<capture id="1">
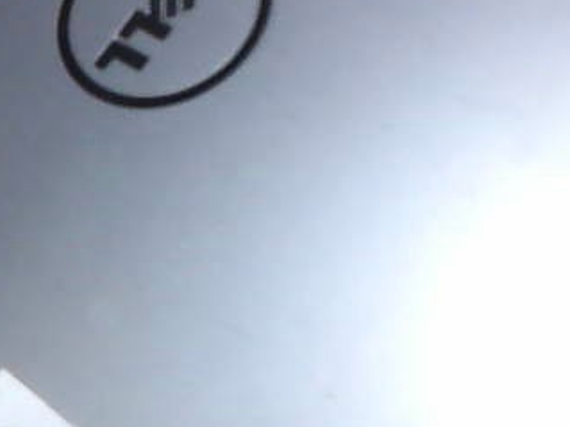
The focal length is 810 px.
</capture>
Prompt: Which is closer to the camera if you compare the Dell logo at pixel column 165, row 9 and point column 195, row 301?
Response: point column 195, row 301

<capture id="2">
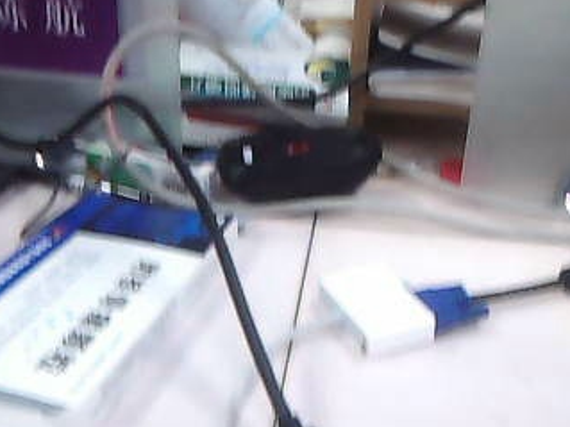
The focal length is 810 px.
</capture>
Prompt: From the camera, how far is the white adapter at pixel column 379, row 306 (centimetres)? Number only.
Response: 42.0

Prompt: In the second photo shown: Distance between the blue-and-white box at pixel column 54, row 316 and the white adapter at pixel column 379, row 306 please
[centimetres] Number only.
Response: 16.2

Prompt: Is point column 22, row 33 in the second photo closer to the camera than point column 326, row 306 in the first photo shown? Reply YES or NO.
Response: NO

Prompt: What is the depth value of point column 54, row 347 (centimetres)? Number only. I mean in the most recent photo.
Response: 37.0

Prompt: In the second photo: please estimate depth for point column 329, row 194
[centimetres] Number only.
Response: 55.0

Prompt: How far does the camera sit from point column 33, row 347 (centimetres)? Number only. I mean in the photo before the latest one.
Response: 13.3

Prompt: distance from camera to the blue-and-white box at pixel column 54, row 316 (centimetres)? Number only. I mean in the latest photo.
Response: 39.2

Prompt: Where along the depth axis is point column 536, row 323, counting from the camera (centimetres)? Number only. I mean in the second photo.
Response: 43.2

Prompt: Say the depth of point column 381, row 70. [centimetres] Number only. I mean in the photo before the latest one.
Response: 13.6

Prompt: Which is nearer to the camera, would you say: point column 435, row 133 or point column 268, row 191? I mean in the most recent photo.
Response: point column 268, row 191

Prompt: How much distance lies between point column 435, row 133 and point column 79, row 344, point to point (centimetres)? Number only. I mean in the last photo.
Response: 36.8

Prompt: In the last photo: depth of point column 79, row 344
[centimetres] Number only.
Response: 37.3

